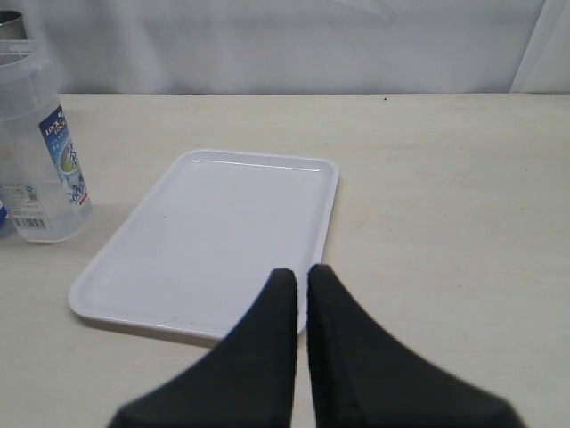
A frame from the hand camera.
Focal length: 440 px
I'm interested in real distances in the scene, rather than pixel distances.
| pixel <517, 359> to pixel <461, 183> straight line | 0.224 metres |
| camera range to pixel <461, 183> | 0.490 metres |
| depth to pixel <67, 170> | 0.410 metres |
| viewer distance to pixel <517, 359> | 0.309 metres |
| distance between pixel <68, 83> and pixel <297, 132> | 0.425 metres |
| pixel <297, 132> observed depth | 0.604 metres |
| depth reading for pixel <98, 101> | 0.715 metres |
